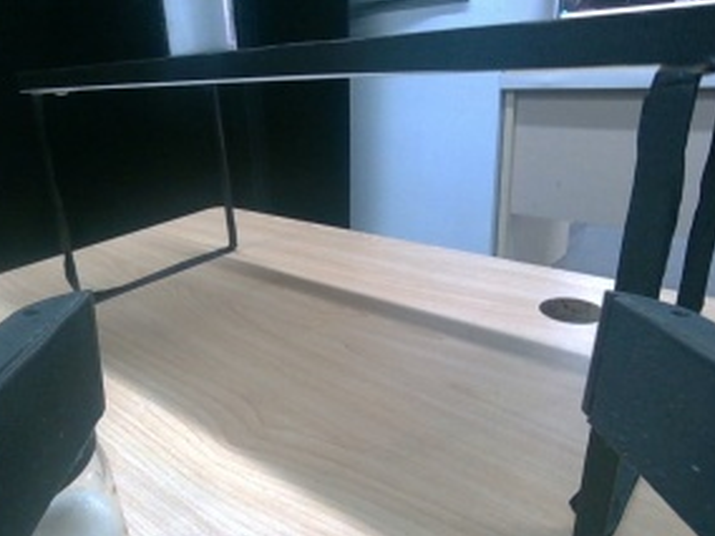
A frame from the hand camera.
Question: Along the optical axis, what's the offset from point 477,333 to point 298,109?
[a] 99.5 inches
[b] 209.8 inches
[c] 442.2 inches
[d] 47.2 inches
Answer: d

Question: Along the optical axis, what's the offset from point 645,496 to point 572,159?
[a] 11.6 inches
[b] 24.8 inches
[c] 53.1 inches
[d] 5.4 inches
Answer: c

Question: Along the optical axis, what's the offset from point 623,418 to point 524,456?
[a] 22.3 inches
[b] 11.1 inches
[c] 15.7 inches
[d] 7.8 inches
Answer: b

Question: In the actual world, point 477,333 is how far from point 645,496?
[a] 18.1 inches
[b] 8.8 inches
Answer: b

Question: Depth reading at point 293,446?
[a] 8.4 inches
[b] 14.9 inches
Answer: b

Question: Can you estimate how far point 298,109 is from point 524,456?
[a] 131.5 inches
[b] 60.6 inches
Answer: b

